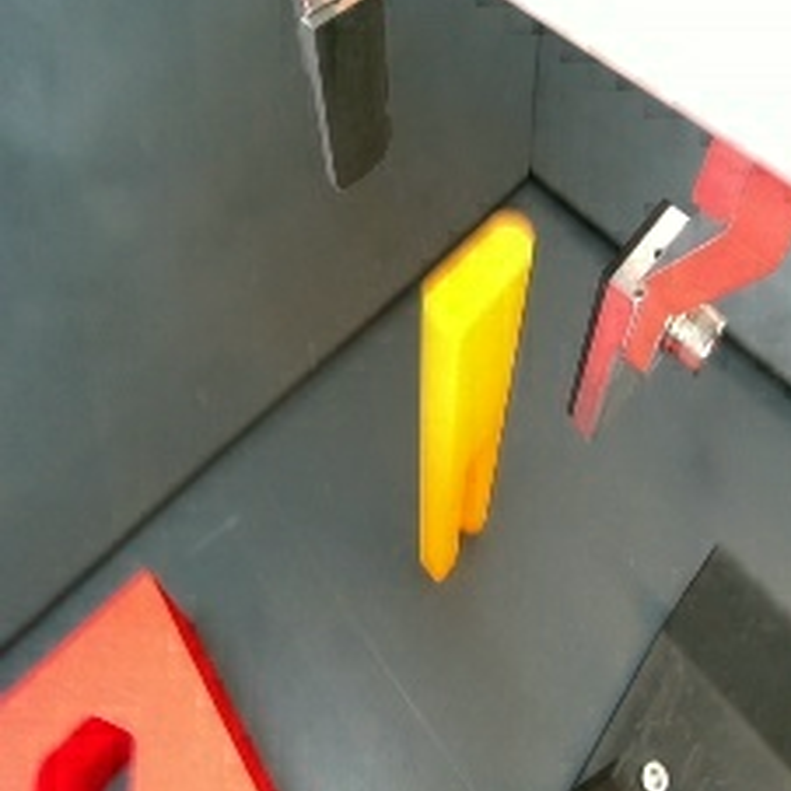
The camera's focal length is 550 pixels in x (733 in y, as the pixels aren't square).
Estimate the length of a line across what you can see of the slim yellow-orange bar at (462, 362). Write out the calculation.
Physical span ≈ 19.8 cm
Opposite edges: (428, 570), (486, 222)
Span in pixels = sqrt((486 - 428)^2 + (570 - 222)^2) = 353 px
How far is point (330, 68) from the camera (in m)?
0.142
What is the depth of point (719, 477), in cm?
30.2
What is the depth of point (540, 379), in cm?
32.9
